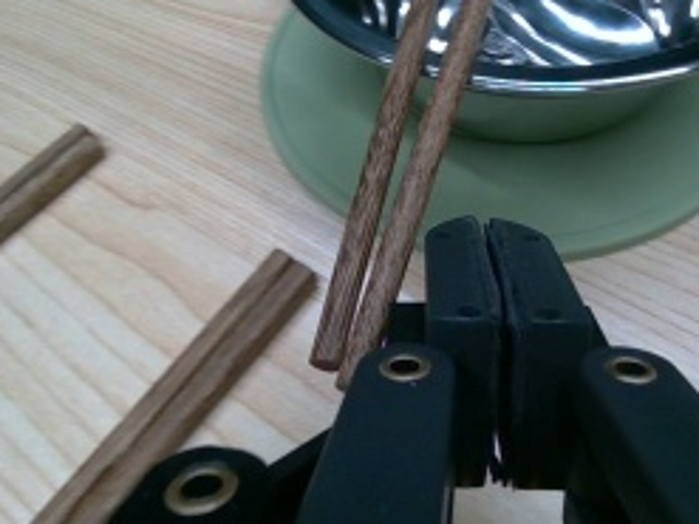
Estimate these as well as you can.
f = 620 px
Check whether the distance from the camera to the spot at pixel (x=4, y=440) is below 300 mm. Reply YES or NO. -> YES
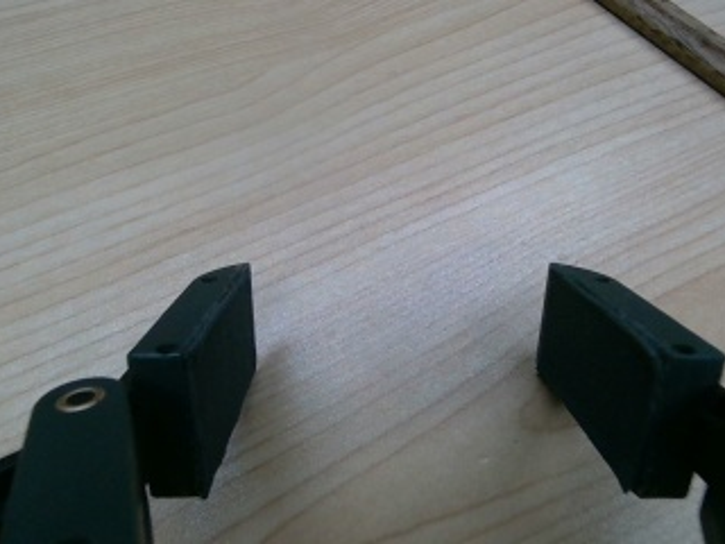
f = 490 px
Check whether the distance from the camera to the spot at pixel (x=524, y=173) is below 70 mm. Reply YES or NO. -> NO
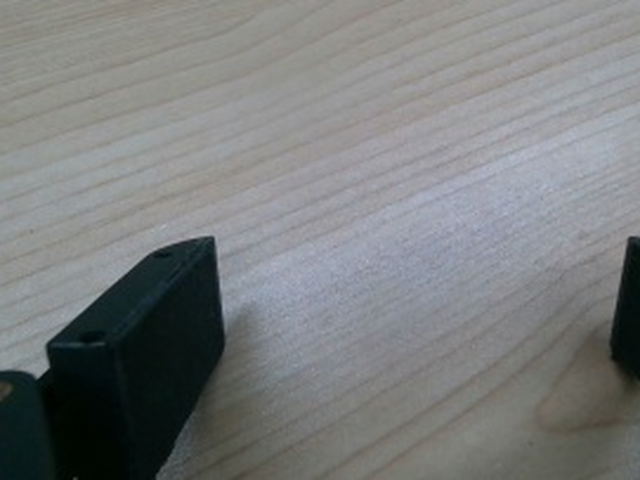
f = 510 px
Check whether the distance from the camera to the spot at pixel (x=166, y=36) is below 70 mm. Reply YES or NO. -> NO
